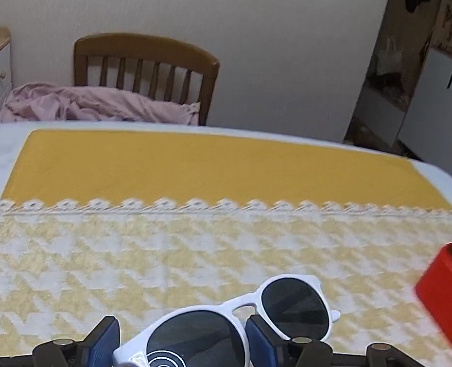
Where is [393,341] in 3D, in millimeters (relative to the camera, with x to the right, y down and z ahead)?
(161, 140, 292)

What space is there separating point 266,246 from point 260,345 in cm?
24.9

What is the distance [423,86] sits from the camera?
237.5 centimetres

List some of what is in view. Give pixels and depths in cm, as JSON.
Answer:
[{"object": "yellow cloth", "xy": [186, 249], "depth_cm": 33.7}, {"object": "wooden chair", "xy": [145, 74], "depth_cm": 109.1}]

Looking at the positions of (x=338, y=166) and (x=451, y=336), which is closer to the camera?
(x=451, y=336)

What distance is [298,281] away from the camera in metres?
0.18

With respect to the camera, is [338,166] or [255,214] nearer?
[255,214]

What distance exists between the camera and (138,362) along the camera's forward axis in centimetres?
11.9

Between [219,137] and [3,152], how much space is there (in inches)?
12.24

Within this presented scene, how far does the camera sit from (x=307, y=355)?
91mm

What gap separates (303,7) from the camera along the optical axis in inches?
45.53

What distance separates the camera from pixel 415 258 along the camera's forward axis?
40.8cm

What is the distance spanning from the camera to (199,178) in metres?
0.44

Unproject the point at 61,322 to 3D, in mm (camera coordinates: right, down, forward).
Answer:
(-123, 103, 239)

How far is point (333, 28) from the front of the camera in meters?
1.23

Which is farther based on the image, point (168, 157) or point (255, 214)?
point (168, 157)

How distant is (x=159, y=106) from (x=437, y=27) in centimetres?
240.5

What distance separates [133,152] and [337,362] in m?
0.41
